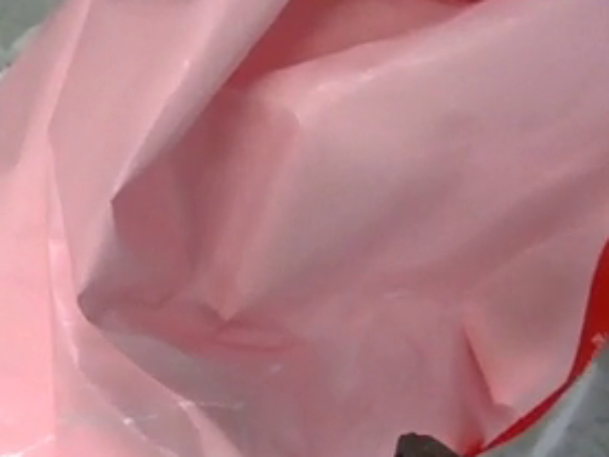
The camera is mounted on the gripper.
Query: Figure out the depth difference between the surface at [572, 317] and the closer surface at [563, 36]
Result: around 3.7 cm
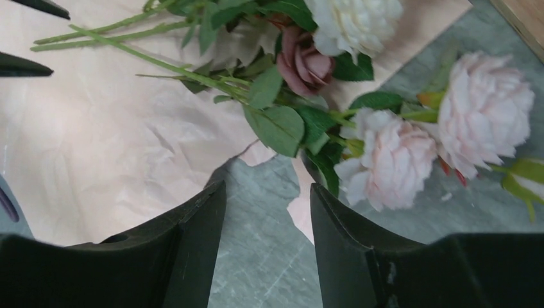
Query: Figure out the depth difference between the surface at [232, 109] and the closer surface at [467, 129]
Result: around 12.2 cm
